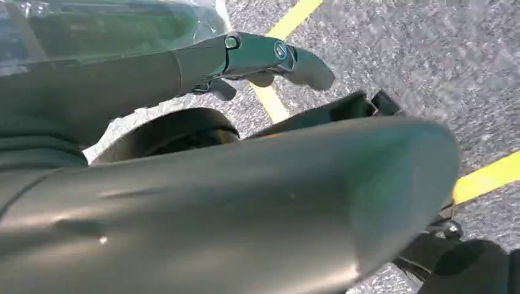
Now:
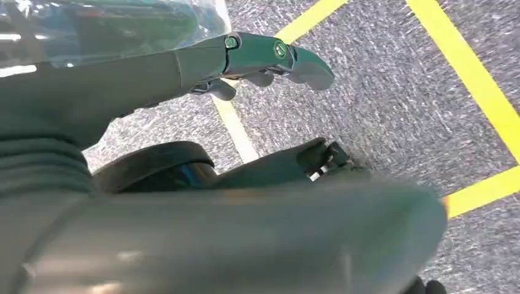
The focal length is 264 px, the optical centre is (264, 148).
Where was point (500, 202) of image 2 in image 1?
out of view
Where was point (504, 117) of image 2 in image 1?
out of view
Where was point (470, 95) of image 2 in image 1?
out of view
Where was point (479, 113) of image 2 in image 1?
out of view
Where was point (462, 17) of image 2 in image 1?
out of view
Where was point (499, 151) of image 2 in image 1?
out of view
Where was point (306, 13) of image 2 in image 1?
out of view
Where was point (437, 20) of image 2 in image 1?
out of view
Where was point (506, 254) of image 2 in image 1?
out of view
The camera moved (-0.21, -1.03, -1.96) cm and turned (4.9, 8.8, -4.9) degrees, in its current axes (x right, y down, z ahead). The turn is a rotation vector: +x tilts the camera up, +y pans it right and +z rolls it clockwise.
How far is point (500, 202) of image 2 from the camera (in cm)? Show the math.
In image 1: out of view, so can't triangulate
Depth by eye ≈ 45.6 cm
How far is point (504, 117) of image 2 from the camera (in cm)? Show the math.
In image 1: out of view, so can't triangulate
Depth by eye ≈ 46.1 cm
